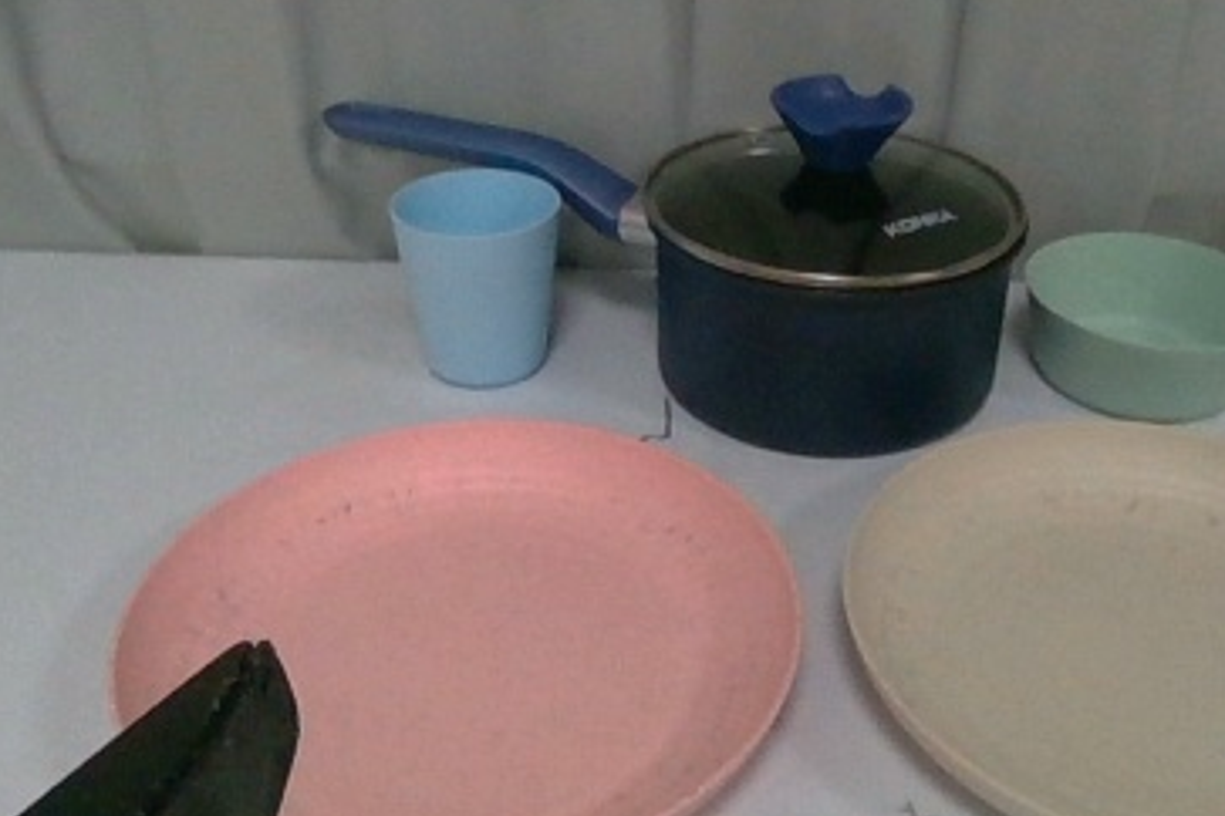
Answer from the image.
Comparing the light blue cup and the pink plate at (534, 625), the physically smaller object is the light blue cup.
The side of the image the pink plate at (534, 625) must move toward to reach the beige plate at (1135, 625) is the right.
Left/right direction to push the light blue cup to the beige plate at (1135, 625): right.
